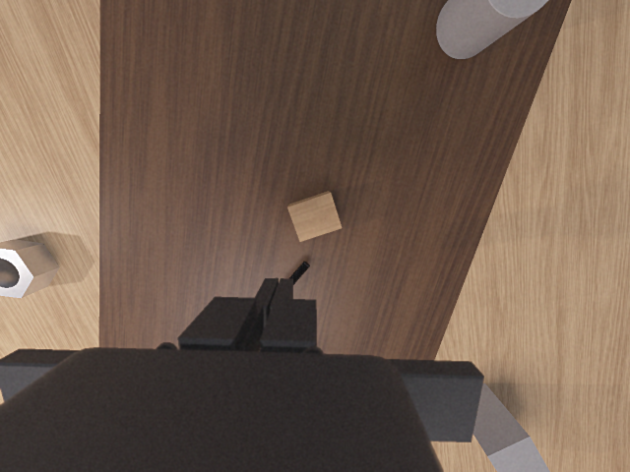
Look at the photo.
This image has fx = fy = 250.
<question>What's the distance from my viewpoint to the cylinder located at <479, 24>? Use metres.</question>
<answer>0.115</answer>
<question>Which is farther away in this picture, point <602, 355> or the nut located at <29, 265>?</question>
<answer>point <602, 355></answer>
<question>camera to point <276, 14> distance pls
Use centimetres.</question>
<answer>13.7</answer>
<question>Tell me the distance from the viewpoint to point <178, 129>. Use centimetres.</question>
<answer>15.0</answer>
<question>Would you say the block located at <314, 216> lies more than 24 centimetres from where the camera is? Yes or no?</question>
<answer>no</answer>
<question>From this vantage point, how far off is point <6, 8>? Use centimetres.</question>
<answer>13.4</answer>
